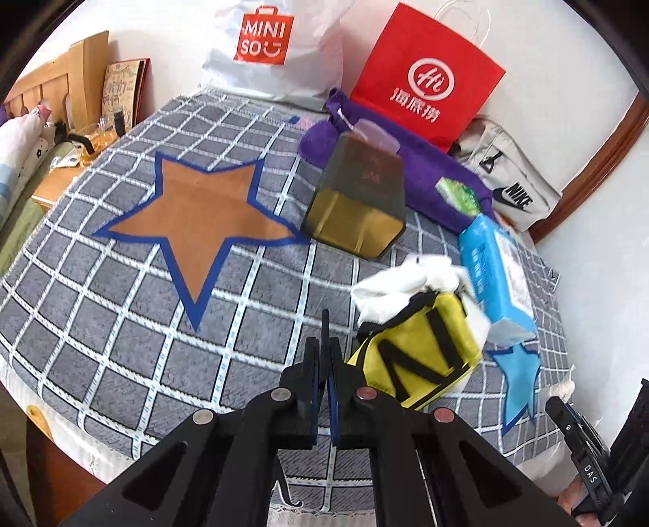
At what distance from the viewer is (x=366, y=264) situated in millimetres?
234

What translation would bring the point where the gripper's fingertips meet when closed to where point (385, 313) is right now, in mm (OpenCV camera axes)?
(49, -11, 52)

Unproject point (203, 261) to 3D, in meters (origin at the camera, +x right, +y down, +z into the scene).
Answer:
(-0.090, -0.016, 0.178)

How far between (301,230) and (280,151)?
12.6cm

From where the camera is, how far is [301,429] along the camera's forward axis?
6.4 centimetres

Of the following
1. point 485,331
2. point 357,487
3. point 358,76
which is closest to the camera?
point 357,487

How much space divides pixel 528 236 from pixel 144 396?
33.20 inches

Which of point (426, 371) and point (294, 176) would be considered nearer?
point (426, 371)

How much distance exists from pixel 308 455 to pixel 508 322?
22.8 cm

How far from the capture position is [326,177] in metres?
0.187

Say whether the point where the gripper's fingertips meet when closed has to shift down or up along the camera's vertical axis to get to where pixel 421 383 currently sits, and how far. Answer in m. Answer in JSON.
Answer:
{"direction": "down", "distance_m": 0.040}

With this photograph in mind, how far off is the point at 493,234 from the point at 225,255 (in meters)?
0.308

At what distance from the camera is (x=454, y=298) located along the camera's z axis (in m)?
0.163

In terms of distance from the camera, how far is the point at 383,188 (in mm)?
201

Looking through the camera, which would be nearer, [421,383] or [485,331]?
[421,383]

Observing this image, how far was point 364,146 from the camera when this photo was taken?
0.232 metres

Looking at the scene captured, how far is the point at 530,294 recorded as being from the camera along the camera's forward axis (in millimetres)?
356

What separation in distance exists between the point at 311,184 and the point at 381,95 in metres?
0.275

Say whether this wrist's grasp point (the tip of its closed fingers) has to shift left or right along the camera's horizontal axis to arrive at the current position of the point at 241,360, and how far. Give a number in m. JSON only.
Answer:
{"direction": "left", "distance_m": 0.053}

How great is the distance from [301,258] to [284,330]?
0.067 meters

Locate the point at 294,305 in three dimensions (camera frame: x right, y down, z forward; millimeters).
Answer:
(-19, 18, 187)

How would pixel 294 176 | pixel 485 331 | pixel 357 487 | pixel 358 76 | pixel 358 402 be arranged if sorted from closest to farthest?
pixel 358 402 < pixel 357 487 < pixel 485 331 < pixel 294 176 < pixel 358 76

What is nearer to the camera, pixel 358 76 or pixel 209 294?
pixel 209 294

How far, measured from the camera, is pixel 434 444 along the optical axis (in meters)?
0.054

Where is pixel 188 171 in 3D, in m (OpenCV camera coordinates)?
(-0.135, -0.113, 0.212)

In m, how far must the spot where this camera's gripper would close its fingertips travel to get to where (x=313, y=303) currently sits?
0.066

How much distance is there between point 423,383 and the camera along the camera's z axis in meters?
0.161
